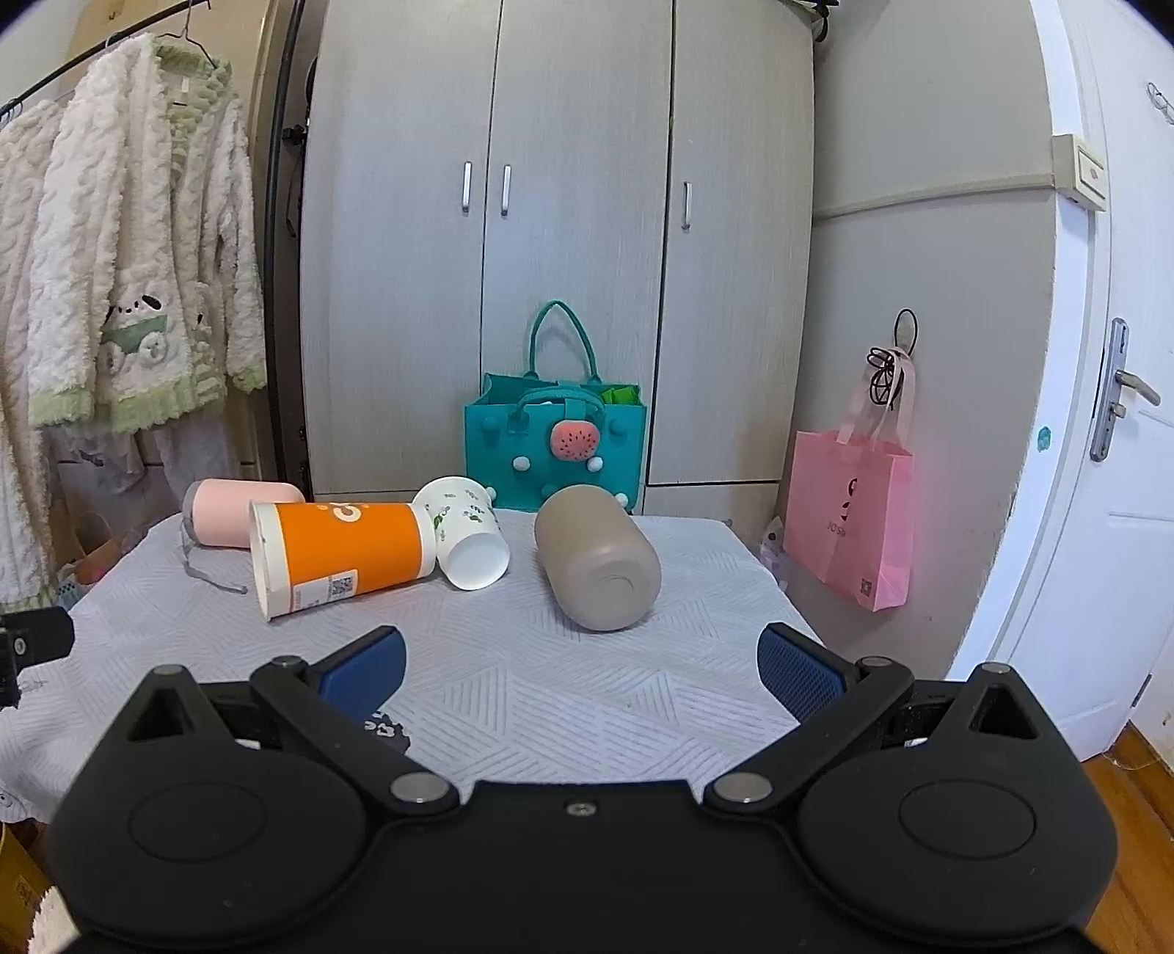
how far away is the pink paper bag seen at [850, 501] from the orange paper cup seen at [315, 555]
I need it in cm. 87.5cm.
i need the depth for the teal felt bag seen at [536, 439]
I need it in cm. 89.9cm.
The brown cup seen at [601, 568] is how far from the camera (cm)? 36.2cm.
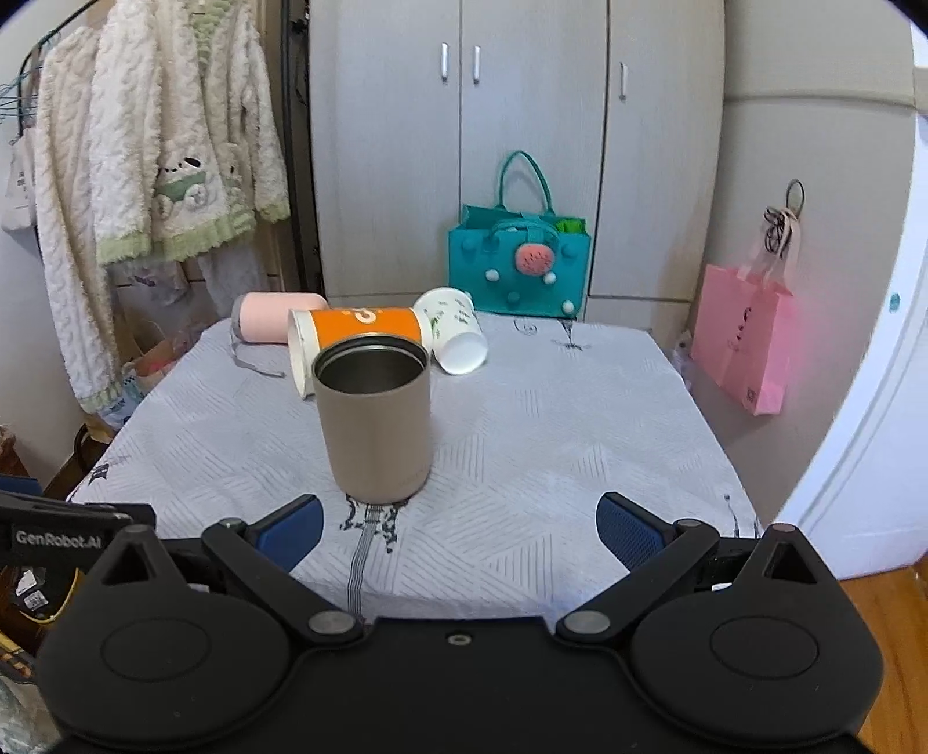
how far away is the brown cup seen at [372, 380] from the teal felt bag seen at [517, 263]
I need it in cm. 63.8cm.
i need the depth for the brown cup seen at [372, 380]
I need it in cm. 30.9cm.
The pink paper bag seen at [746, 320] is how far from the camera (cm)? 80.2cm.
